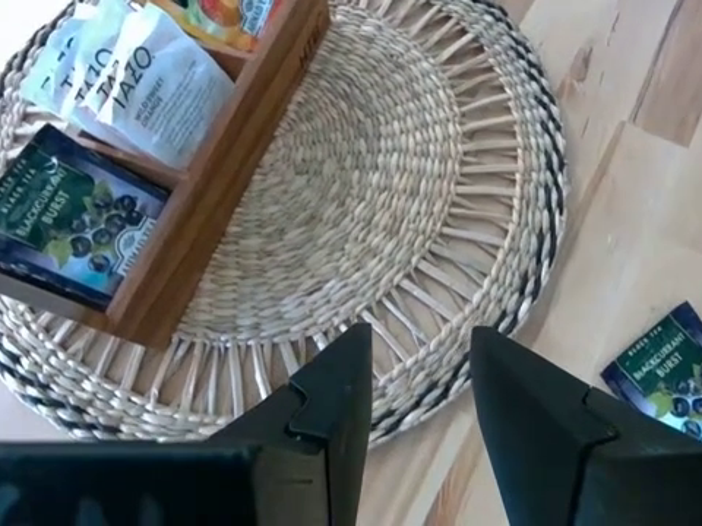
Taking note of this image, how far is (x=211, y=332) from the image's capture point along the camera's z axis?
26.0 cm

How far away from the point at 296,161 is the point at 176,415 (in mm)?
158

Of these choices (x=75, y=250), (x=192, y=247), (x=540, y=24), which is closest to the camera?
(x=75, y=250)

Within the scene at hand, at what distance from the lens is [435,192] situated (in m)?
0.277

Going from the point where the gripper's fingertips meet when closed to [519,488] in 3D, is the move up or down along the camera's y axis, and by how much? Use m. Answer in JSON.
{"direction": "down", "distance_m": 0.018}

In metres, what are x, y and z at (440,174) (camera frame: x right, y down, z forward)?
(0.054, -0.053, 0.281)

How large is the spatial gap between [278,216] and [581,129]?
0.640 feet

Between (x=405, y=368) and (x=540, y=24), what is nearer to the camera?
(x=405, y=368)

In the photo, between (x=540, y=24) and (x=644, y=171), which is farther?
(x=540, y=24)

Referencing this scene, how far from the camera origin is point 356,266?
0.266 meters

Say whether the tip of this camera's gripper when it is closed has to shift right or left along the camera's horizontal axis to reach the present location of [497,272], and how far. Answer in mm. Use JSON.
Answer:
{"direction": "right", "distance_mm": 62}

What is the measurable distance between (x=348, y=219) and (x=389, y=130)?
65 mm

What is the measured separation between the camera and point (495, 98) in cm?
29.1

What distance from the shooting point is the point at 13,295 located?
0.712 ft

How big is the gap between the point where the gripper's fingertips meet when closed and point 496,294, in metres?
0.155

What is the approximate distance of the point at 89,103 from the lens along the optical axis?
0.227m

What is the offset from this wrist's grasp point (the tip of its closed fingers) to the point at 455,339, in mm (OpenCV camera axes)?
(37, 20, 137)

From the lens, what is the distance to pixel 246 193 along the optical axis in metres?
0.289

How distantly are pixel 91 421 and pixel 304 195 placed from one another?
0.540ft

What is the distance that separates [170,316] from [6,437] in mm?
105

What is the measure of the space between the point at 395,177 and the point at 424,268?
60mm

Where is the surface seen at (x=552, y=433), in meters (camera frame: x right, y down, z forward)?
(0.029, 0.024, 0.065)

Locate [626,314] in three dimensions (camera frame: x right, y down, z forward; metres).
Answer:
(0.149, 0.028, 0.245)

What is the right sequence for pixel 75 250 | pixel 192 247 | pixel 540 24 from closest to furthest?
pixel 75 250 < pixel 192 247 < pixel 540 24

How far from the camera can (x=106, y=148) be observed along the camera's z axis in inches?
9.43

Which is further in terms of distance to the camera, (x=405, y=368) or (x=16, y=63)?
(x=16, y=63)

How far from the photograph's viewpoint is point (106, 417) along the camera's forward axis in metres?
0.250
